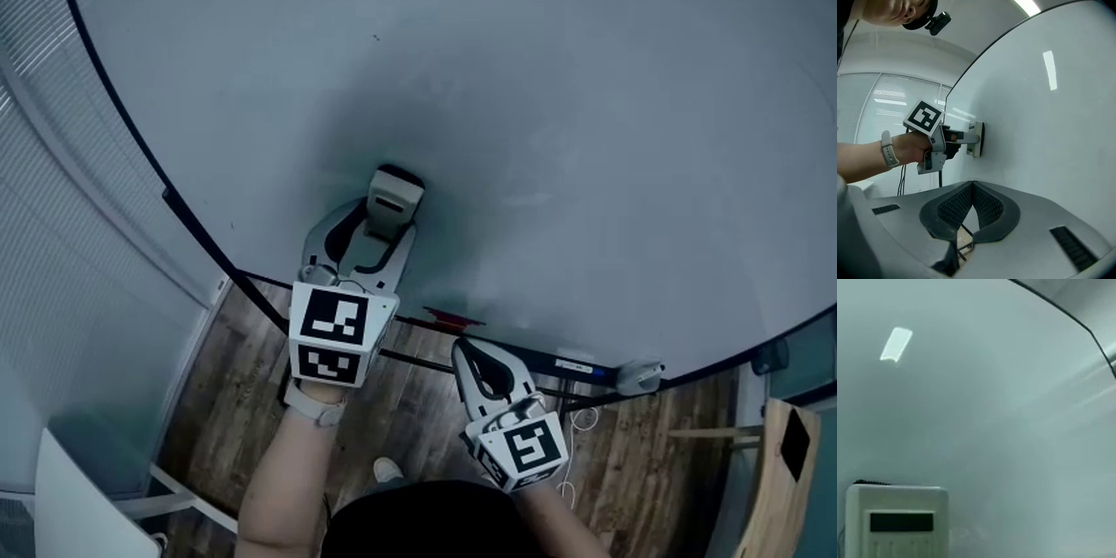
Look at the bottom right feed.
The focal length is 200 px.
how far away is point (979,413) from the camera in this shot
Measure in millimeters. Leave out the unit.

181

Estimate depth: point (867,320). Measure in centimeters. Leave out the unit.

15.9

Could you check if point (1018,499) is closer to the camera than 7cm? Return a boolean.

false

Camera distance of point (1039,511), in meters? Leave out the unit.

0.181

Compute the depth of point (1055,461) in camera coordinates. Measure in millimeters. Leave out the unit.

224

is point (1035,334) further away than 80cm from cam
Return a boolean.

false

